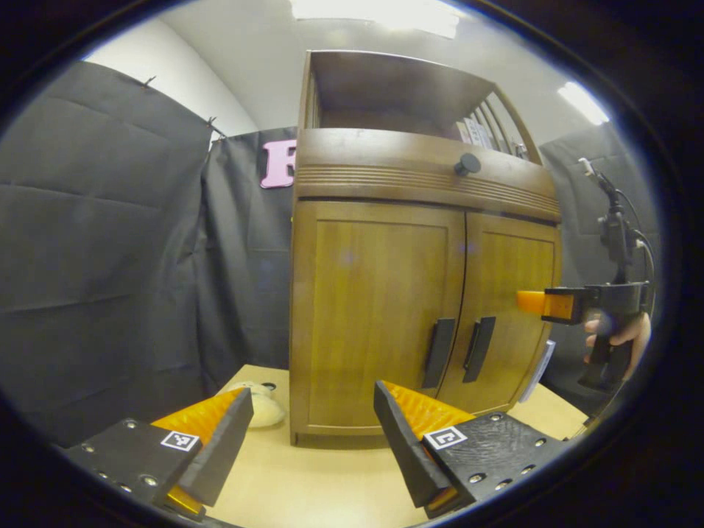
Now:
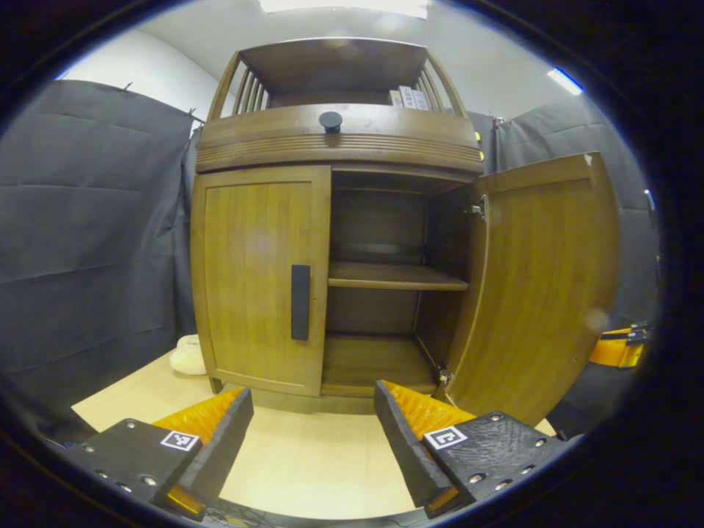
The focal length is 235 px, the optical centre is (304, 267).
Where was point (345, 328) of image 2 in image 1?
hidden
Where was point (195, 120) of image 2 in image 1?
[214, 131]
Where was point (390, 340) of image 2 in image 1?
hidden
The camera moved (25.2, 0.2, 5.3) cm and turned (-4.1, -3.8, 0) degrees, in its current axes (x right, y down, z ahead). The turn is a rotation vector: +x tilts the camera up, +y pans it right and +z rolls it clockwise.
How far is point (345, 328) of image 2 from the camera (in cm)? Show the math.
In image 1: hidden, so can't triangulate
Estimated depth ≈ 81.5 cm
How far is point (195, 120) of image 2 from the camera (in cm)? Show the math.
In image 1: (214, 131)
Lens distortion: too large to triangulate
Estimated depth ≈ 133.7 cm
